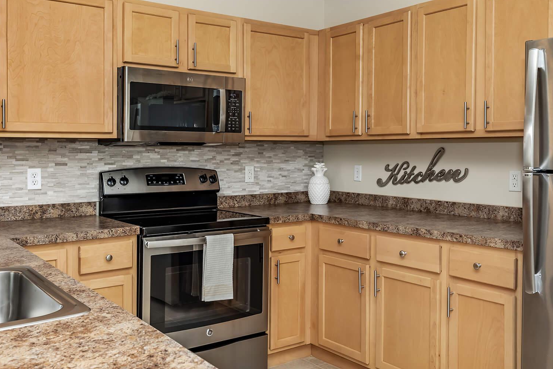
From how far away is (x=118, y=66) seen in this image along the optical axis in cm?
277

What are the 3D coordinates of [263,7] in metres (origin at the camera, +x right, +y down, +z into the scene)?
(-0.09, -1.20, 3.65)

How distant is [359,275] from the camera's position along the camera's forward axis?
9.54 feet

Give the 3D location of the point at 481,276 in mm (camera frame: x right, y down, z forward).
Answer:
(879, 395, 2319)

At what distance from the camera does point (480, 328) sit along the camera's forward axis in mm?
2341

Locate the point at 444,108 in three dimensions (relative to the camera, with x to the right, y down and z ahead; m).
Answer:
(0.85, -0.38, 2.72)

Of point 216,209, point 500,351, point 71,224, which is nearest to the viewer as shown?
point 500,351

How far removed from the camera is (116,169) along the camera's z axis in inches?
122

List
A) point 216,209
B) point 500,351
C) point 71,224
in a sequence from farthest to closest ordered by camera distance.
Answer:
point 216,209
point 71,224
point 500,351

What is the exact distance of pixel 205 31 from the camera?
3.06m

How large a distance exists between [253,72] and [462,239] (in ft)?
5.20

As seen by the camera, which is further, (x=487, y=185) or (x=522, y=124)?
(x=487, y=185)

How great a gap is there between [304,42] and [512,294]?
6.61ft

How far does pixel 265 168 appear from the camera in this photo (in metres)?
3.70

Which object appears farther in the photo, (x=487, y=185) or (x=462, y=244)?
(x=487, y=185)

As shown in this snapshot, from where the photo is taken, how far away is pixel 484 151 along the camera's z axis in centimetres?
289

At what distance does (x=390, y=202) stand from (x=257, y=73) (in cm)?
115

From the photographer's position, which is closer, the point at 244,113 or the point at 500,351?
the point at 500,351

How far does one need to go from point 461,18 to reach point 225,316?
6.33 ft

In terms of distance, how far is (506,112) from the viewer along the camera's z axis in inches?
96.6

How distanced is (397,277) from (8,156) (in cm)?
207

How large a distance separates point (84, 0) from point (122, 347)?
213cm

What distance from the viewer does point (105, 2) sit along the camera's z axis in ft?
8.89
